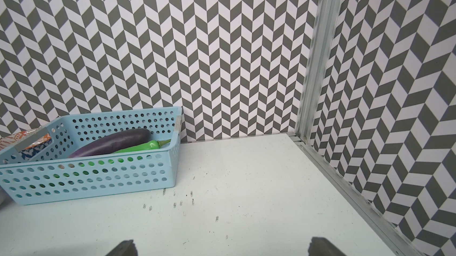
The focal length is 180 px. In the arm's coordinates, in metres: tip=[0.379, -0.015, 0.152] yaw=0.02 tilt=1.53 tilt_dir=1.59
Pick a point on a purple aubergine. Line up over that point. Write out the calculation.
Purple aubergine: at (113, 144)
Spot straight below the gripper: below the image
Offset right in the image: about -0.232 m
Offset up in the image: about 0.294 m
Image right, in the arm's axes = (cos(yaw), sin(yaw)) = (cos(0.02), sin(0.02)) = (1.000, 0.020)
Image up, in the arm's axes = (-sin(yaw), cos(yaw)) = (-0.020, 1.000)
Move = offset right * image right + offset up * image up = -0.232 * (1.000, 0.020) + 0.294 * (-0.020, 1.000) = (-0.238, 0.289) m
Goal = tip + move = (0.379, -0.015) + (-0.238, 0.289) = (0.141, 0.274) m
Distance to move = sqrt((-0.238)^2 + 0.289^2) = 0.374 m
Lined up before the move (within 0.02 m)? 0.374 >= 0.02, so no
